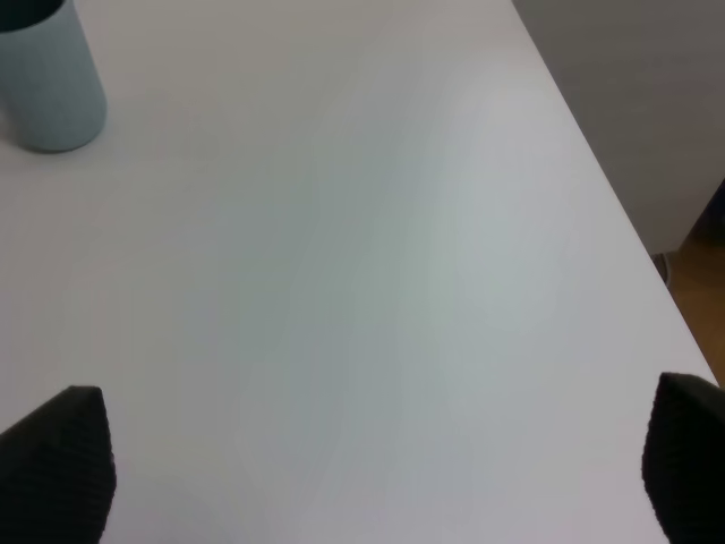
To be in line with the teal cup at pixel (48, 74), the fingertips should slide eighteen centimetres to the left.
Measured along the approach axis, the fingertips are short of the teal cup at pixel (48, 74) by thirty-three centimetres.
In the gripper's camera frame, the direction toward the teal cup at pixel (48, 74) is up.
